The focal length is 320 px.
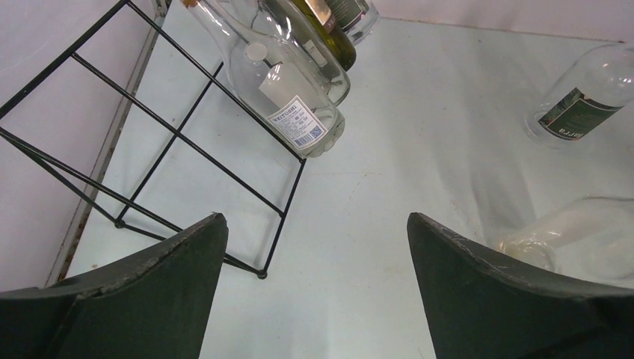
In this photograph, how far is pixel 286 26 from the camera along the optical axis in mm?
421

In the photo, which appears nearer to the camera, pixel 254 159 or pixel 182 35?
pixel 254 159

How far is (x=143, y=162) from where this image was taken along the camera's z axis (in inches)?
17.77

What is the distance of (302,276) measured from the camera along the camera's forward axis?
0.399m

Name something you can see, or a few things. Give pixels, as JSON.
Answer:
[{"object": "clear bottle", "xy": [295, 120]}]

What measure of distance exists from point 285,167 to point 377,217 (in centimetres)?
15.1

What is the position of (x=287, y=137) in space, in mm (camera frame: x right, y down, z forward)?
(-41, -56, 417)

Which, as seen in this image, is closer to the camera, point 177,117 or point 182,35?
point 177,117

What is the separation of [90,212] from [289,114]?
28.6 centimetres

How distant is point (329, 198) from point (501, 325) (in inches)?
15.17

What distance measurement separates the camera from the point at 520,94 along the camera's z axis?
2.009 ft

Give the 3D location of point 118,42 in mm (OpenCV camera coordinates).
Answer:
(-334, -229, 528)

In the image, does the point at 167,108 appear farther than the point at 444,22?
No

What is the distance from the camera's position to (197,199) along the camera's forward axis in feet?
1.422

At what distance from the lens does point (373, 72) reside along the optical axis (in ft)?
1.961

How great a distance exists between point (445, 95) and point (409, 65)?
0.093 meters

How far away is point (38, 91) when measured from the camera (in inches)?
14.81

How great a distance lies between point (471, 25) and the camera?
28.49 inches
